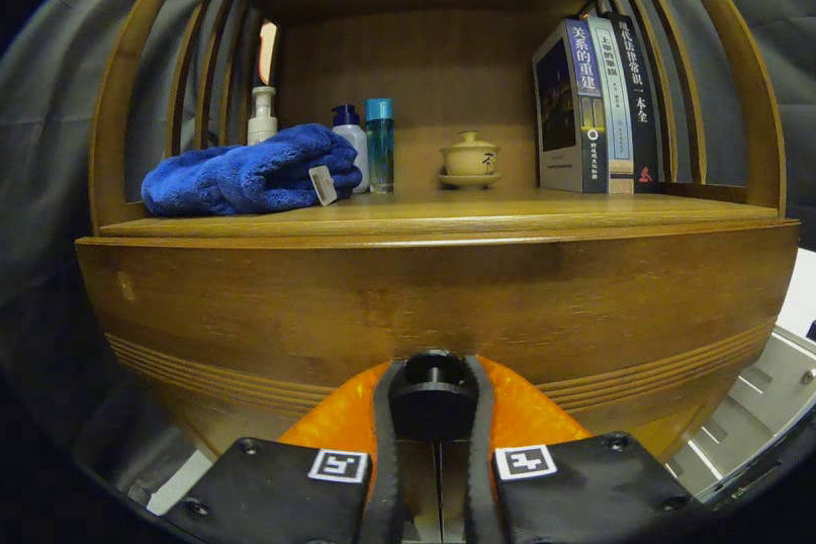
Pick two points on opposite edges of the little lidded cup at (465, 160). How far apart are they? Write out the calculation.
Actual span ≈ 7.2 cm
Edges: (443, 160), (495, 160)
Span in pixels = 495 − 443 = 52 px
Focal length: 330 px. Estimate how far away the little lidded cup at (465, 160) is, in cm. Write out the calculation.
Distance from the camera = focal length × actual span / span in pixels = 330 × 7.2 / 52 = 45.7 cm
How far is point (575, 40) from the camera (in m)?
0.31
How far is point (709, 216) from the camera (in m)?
0.17
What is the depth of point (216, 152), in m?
0.29
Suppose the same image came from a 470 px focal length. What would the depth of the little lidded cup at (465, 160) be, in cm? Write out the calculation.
Distance from the camera = focal length × actual span / span in pixels = 470 × 7.2 / 52 = 65.1 cm
